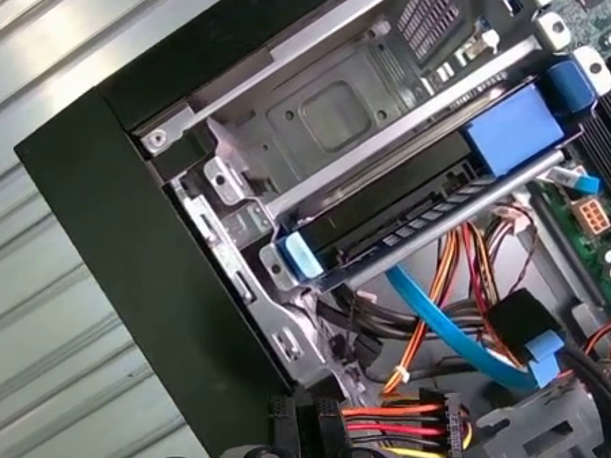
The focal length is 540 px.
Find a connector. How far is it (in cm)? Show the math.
Position in the image: (591, 214)
Edge pixels: (582, 200), (602, 234)
Size in the image = √((602 - 582)² + (234 - 200)²) = 39 px
Actual size ≈ 2.3 cm
Distance = focal length · actual size / size in the image = 540 · 2.3 / 39 = 31.8 cm
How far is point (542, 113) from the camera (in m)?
0.176
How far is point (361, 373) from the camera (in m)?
0.287
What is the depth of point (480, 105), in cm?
18.4
